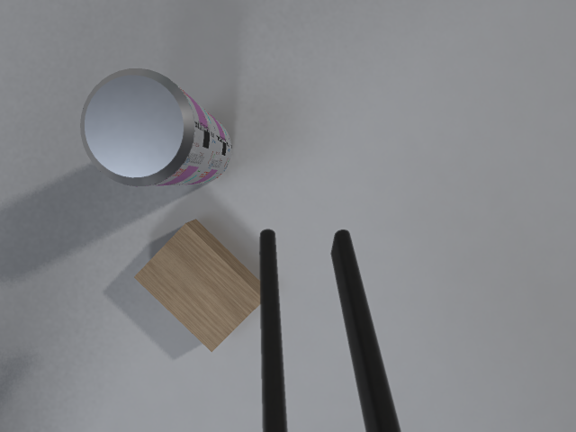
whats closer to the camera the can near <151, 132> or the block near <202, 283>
the can
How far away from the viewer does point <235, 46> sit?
approx. 30.4 cm
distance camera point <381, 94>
approx. 30.8 cm
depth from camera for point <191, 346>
approx. 32.4 cm
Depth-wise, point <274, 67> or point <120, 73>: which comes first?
point <120, 73>
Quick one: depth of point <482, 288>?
approx. 32.1 cm
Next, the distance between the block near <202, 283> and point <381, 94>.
approx. 19.2 cm
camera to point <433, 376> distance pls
approx. 32.7 cm
